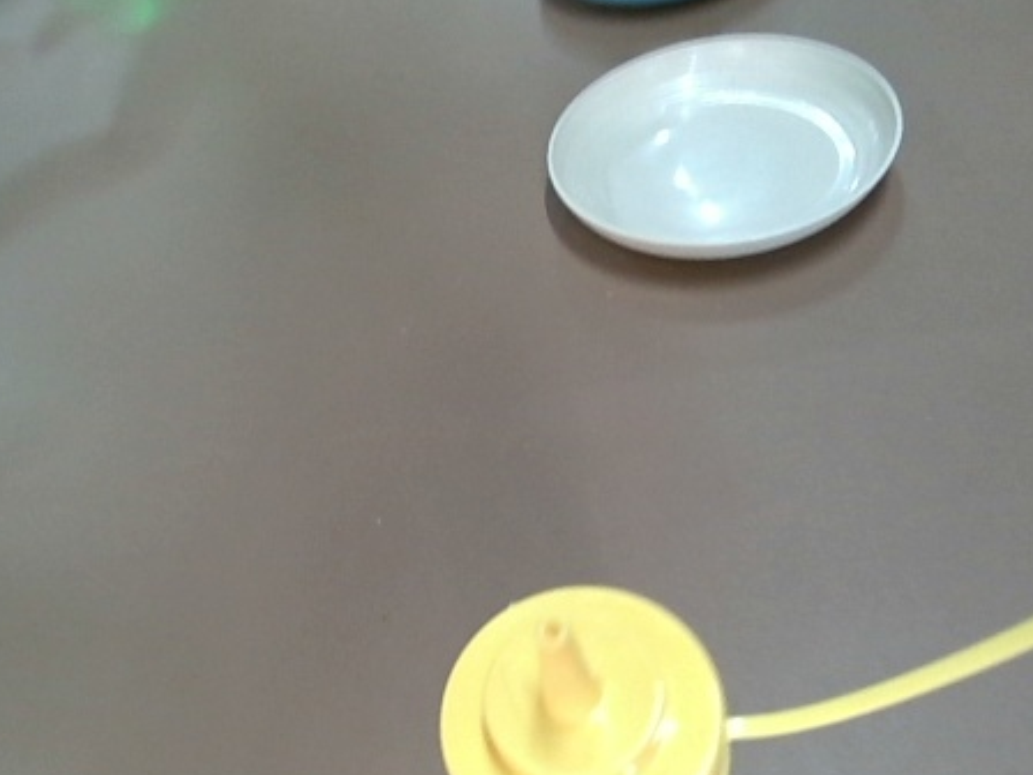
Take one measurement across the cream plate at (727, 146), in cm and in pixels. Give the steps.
Real span ≈ 20.1 cm
Opposite edges: (547, 172), (903, 121)
Apparent span = √((903 - 547)² + (172 - 121)²) = 360 px
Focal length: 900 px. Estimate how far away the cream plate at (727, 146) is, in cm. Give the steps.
Distance = focal length × real span / apparent span = 900 × 20.1 / 360 = 50.2 cm
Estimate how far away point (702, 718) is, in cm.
17.9
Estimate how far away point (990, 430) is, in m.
0.393
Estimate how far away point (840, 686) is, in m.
0.344
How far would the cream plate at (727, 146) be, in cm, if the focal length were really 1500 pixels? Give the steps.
Distance = focal length × real span / apparent span = 1500 × 20.1 / 360 = 83.8 cm
